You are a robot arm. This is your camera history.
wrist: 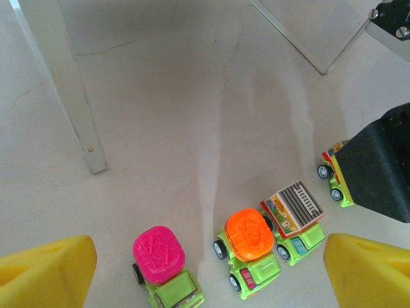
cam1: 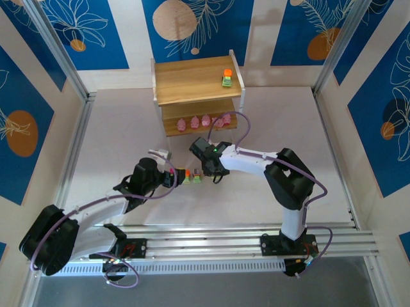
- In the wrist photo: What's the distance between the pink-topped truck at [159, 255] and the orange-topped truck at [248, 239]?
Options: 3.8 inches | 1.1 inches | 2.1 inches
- 2.1 inches
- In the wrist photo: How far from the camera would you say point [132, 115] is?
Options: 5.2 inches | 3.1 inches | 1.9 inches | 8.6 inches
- 8.6 inches
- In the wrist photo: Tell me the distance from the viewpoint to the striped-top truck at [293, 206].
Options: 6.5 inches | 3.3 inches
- 6.5 inches
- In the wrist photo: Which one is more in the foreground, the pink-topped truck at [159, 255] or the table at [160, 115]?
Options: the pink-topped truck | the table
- the pink-topped truck
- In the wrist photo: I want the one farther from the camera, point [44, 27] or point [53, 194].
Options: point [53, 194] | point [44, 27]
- point [53, 194]
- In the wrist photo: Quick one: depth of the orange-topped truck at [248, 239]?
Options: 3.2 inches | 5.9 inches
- 5.9 inches
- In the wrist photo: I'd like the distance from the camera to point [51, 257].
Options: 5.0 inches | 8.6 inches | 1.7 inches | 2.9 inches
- 2.9 inches
